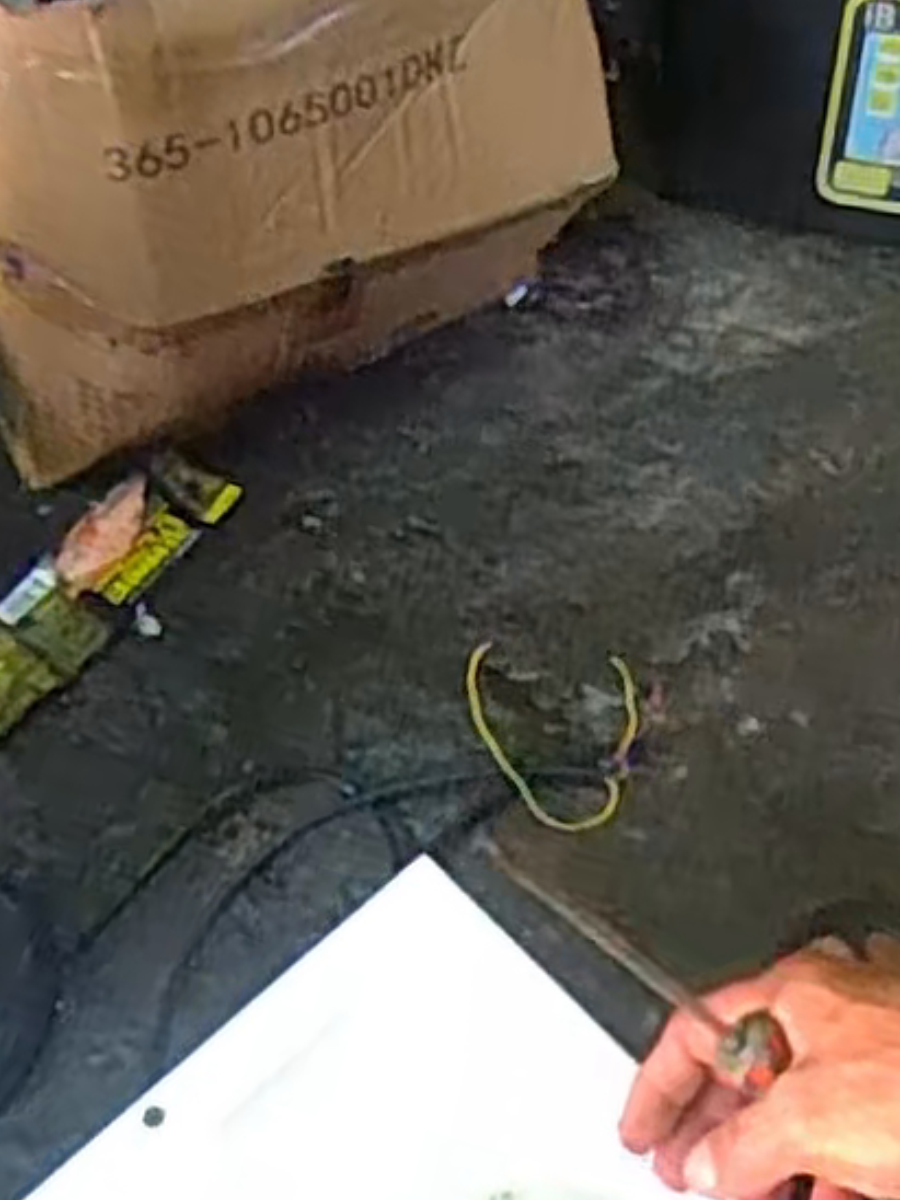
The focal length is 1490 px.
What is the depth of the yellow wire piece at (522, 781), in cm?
82.7
